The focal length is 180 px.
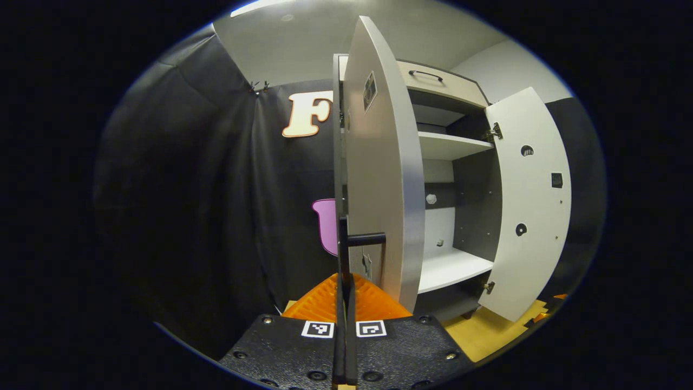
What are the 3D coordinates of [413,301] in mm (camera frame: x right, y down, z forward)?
(51, 89, 102)

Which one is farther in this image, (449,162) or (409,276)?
(449,162)

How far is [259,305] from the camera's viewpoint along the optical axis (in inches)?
22.77

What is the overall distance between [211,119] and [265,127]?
33.8 cm

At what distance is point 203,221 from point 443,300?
89.0cm

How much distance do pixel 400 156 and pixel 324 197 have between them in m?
0.648

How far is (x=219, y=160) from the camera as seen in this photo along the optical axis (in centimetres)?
47.1

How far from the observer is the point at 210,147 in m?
0.410

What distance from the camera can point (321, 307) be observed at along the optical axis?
82 millimetres

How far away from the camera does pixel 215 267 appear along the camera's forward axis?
40.4 cm

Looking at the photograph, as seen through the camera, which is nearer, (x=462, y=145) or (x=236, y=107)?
(x=462, y=145)

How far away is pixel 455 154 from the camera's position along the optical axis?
53.0 cm

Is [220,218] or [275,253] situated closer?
[220,218]

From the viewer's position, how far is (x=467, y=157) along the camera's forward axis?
53.2cm

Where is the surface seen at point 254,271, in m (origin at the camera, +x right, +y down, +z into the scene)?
(-0.407, 0.369, 0.625)

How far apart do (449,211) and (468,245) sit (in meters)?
0.189

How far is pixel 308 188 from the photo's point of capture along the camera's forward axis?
2.384 ft
